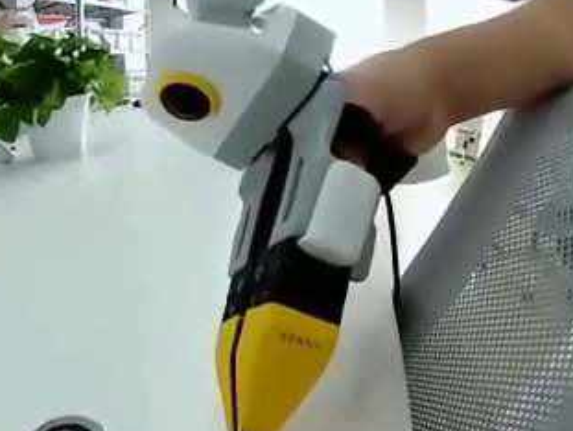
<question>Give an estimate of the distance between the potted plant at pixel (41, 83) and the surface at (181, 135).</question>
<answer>approximately 65.0 centimeters</answer>
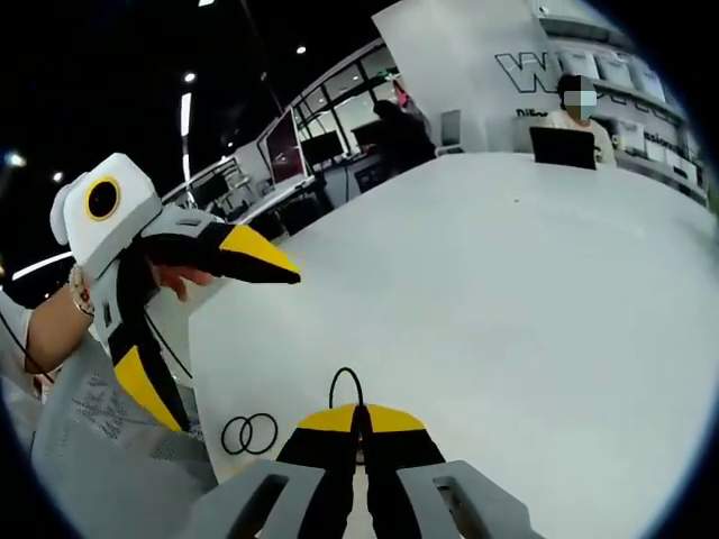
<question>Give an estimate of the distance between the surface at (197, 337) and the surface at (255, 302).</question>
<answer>approximately 14.7 centimeters</answer>
